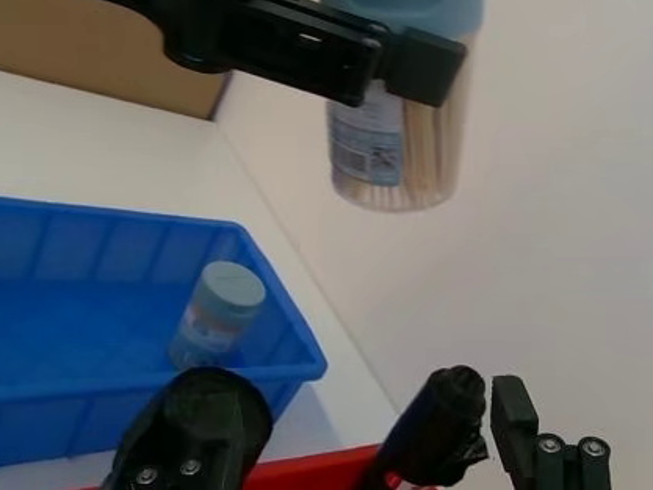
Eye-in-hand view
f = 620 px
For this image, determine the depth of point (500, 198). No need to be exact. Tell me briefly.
I'd say 49 cm.
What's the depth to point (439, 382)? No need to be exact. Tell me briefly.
Roughly 35 cm from the viewpoint.
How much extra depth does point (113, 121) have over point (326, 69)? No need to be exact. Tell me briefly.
About 58 cm further away.
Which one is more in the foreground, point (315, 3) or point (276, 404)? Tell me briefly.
Point (315, 3).
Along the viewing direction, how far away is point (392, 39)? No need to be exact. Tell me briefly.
Roughly 16 cm from the viewpoint.
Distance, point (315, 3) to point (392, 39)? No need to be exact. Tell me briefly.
My estimate is 2 cm.
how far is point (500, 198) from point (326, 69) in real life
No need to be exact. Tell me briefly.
The distance is about 37 cm.
